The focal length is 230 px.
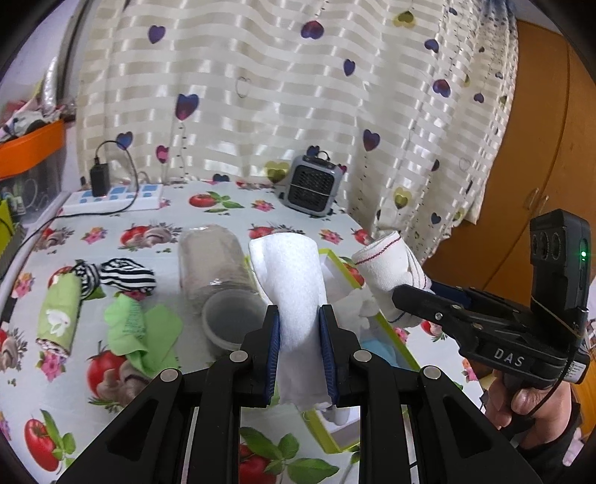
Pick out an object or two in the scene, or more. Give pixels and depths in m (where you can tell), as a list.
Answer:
- striped sock [127,276]: 0.230 m
- small grey heater [311,186]: 0.511 m
- rolled white cloth [292,276]: 0.121 m
- green rolled cloth [60,317]
- power strip [112,197]: 0.362 m

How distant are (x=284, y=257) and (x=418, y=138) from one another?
2.283 feet

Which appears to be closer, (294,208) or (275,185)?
(294,208)

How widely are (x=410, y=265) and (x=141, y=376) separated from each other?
0.923ft

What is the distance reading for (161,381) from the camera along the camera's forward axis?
0.06 m

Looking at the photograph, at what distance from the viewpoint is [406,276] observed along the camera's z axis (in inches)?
6.12

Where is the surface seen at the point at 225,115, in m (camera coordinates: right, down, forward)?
(-0.165, -0.318, 0.444)

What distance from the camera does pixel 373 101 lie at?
1.716 ft

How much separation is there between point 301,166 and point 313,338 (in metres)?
0.45

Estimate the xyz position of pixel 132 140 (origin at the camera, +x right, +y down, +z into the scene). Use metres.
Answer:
(-0.394, -0.270, 0.394)

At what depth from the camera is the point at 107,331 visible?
0.20 metres

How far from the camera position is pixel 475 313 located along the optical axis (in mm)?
107

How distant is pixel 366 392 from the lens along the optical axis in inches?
2.45

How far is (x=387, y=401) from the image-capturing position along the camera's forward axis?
0.05 metres

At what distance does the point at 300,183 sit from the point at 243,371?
1.590ft

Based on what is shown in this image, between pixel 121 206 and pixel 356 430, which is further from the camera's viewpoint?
pixel 121 206

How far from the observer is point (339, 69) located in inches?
17.45

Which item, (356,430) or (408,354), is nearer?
(356,430)
